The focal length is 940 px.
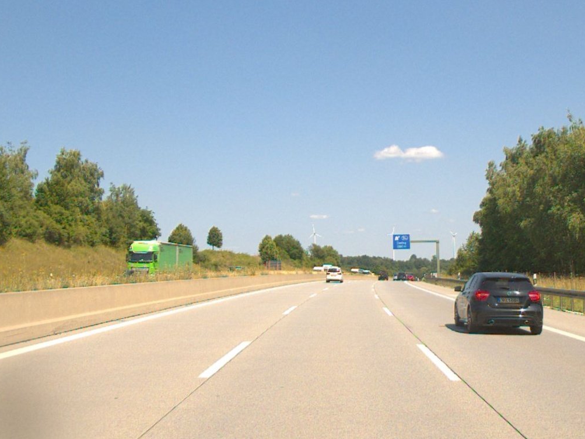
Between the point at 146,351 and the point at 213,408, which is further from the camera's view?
the point at 146,351

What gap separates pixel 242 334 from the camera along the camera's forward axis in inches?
830

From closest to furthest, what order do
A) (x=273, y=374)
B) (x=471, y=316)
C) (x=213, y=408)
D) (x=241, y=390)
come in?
(x=213, y=408), (x=241, y=390), (x=273, y=374), (x=471, y=316)

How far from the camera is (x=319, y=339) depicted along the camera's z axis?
64.2 ft

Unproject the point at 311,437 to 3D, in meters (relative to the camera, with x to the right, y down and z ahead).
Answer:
(0.17, 1.88, 8.46)

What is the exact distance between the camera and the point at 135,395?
36.6ft

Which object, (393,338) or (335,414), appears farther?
(393,338)

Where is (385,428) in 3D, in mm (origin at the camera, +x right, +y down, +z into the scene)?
(885, 1903, 8885)

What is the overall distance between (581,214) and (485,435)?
6483cm

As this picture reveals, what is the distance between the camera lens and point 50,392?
445 inches

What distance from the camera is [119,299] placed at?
1044 inches

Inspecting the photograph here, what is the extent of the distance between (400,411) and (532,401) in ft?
5.95

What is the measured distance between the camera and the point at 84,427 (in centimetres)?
890

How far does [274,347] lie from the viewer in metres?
17.6

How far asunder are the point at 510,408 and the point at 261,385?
133 inches

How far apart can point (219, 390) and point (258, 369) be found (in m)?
2.33

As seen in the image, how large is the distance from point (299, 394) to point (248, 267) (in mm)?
51622

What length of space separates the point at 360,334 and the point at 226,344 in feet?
13.4

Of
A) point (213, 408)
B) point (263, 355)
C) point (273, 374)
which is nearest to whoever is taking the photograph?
point (213, 408)

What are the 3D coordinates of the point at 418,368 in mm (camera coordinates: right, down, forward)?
(1903, 2149, 14085)

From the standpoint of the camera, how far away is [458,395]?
1130 cm

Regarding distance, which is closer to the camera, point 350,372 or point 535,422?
point 535,422

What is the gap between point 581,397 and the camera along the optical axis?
439 inches
